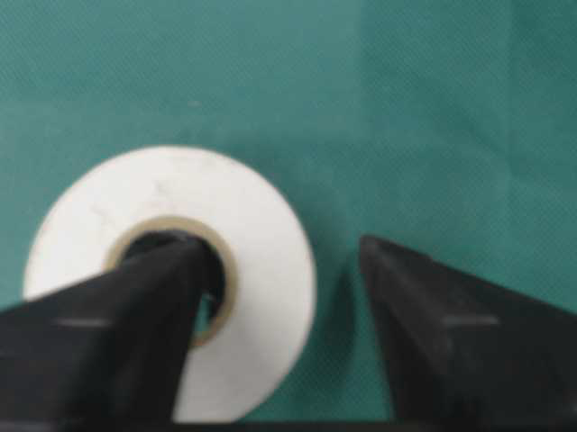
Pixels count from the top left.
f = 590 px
pixel x=196, y=86 depth: 6.7 inches
pixel x=394, y=34 minus the white tape @ x=269, y=279 depth: 1.6 inches
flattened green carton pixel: not in frame
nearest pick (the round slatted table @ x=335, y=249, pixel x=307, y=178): round slatted table not found
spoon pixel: no spoon in view
